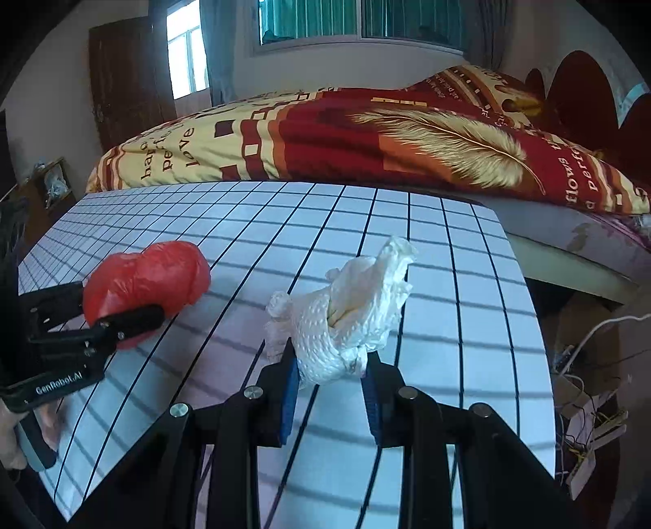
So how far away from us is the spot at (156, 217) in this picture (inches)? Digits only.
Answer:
13.0
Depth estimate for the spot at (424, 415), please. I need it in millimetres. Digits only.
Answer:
62
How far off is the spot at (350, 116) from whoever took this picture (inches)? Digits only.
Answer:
14.0
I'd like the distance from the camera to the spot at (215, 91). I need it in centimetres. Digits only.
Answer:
136.5
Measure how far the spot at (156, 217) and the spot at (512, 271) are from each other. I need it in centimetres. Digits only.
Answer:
49.4
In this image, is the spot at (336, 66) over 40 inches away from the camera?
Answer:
yes
